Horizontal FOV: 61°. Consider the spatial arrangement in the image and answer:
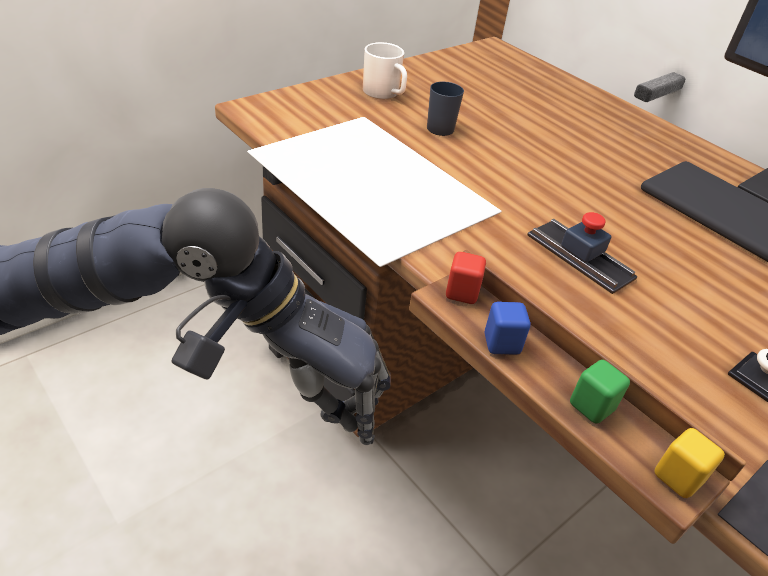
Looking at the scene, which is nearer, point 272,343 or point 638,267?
point 272,343

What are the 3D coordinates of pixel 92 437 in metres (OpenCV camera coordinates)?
(-0.710, 0.364, 1.583)

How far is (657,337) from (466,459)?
79.8cm

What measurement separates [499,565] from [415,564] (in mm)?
188

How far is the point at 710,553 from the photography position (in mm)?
1511

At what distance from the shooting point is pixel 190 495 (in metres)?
1.50

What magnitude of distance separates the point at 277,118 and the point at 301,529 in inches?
35.39

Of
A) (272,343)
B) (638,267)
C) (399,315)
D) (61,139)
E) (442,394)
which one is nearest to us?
(272,343)

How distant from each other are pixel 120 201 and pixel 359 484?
0.97 m

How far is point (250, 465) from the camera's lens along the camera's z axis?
5.142 feet

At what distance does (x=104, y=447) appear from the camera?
1.57 meters

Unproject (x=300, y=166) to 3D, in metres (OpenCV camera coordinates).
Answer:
(-0.154, -0.224, 1.199)

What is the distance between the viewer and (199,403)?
5.538ft

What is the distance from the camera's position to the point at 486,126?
4.578 feet

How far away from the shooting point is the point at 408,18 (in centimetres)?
203.0

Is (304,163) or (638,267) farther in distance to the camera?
(304,163)

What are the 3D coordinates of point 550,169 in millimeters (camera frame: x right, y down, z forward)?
(329, -234, 1286)

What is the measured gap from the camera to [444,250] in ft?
3.47

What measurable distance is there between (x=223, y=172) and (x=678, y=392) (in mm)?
1434

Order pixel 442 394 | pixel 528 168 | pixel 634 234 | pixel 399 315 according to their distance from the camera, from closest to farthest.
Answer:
1. pixel 634 234
2. pixel 528 168
3. pixel 399 315
4. pixel 442 394

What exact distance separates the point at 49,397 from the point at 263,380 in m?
0.54

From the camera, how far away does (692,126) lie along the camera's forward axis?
1906 mm

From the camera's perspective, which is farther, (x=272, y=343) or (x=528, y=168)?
(x=528, y=168)
